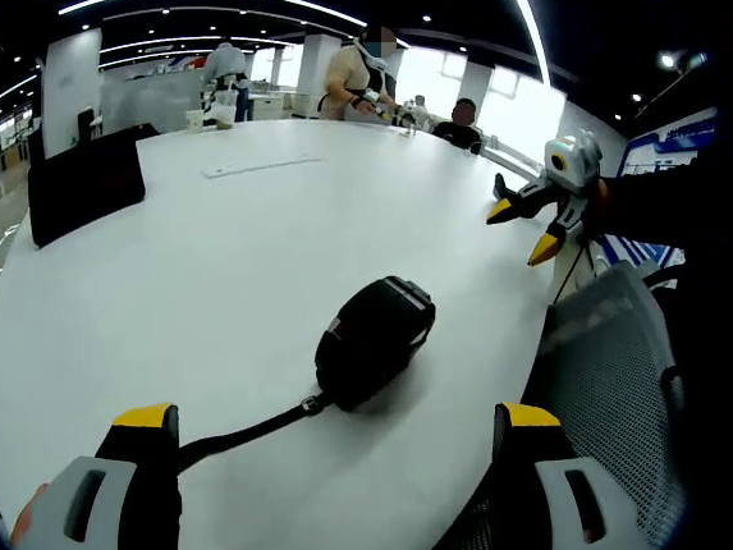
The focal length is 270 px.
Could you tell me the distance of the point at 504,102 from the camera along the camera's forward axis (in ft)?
12.40

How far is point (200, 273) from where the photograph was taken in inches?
9.88

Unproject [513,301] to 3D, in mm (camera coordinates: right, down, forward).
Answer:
(217, 37, 356)

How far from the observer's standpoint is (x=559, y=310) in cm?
34.0

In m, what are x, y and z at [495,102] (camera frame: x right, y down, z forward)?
(2.472, -3.186, 3.891)

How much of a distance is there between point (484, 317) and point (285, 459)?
0.27 m

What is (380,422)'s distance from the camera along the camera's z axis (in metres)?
0.18

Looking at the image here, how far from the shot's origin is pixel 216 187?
41.5 cm

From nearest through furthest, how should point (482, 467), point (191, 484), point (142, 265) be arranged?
point (191, 484), point (482, 467), point (142, 265)

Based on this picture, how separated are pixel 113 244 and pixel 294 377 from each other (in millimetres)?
308

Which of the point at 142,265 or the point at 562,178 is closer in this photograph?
the point at 142,265

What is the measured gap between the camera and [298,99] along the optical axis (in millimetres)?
4593

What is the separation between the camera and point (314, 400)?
0.18m

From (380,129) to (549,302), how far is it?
4.322 feet

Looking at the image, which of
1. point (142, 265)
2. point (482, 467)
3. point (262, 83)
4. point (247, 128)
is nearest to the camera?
point (482, 467)

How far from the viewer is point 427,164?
899mm

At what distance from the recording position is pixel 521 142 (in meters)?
3.90

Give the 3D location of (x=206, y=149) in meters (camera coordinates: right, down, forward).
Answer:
(-0.425, -0.349, 0.586)

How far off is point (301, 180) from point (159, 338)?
1.327 feet

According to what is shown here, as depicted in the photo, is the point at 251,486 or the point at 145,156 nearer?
the point at 251,486

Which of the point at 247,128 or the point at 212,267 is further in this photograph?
the point at 247,128

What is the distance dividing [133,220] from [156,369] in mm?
272

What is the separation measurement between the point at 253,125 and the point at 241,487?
44.17 inches
